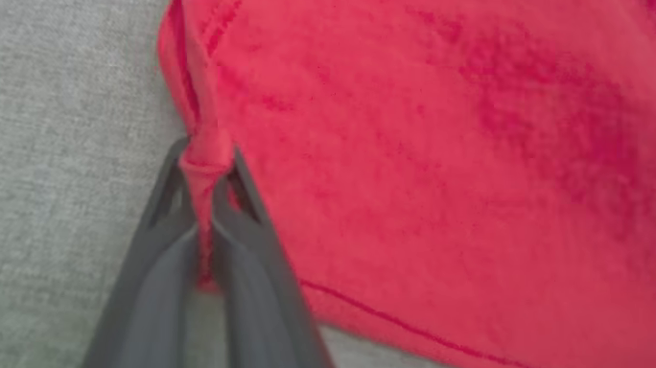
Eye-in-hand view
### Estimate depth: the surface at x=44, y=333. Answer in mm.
82

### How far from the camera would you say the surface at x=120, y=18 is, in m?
0.113

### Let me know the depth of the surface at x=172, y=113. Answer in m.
0.109

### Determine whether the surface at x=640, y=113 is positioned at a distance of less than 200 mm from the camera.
Yes

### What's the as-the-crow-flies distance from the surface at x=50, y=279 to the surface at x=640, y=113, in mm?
148

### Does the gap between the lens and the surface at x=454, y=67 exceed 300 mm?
No

